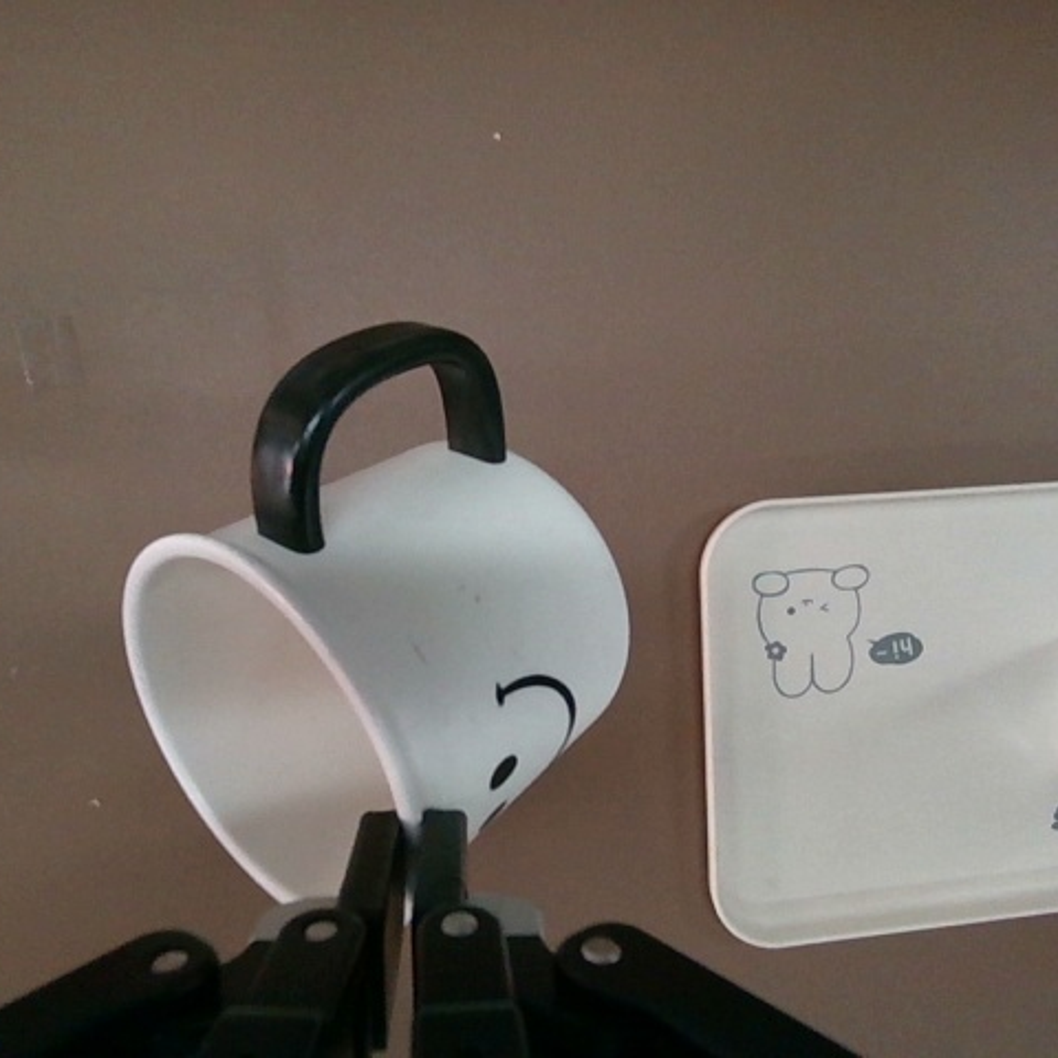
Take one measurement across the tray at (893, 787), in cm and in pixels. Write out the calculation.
Real size ~ 21.8 cm
Edges: (926, 492), (952, 923)
Apparent size = sqrt((952 - 926)**2 + (923 - 492)**2) = 432 px
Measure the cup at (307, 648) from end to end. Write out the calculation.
Real size ~ 10.2 cm
Edges: (159, 743), (560, 487)
Apparent size = sqrt((560 - 159)**2 + (743 - 487)**2) = 476 px
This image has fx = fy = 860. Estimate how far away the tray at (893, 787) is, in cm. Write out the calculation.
Depth = focal length * real size / apparent size = 860 * 21.8 / 432 = 43.4 cm
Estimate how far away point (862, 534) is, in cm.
40.9
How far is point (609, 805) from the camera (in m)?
0.41
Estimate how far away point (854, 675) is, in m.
0.41
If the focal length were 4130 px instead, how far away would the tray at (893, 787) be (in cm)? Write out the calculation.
Depth = focal length * real size / apparent size = 4130 * 21.8 / 432 = 208.4 cm
